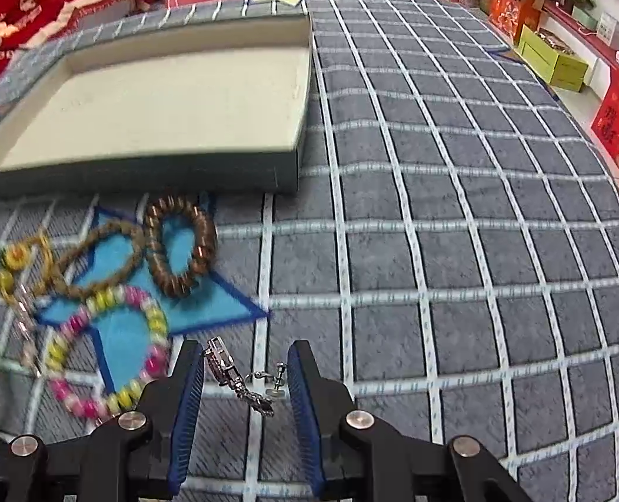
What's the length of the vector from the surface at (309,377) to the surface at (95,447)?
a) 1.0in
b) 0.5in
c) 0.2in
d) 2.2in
d
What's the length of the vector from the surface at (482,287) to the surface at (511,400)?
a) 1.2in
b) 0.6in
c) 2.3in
c
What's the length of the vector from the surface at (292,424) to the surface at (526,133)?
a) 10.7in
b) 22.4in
a
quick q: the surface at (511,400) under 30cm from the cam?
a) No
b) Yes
b
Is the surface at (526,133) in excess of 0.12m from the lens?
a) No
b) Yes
b
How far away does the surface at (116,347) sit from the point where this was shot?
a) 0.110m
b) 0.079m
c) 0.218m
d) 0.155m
d
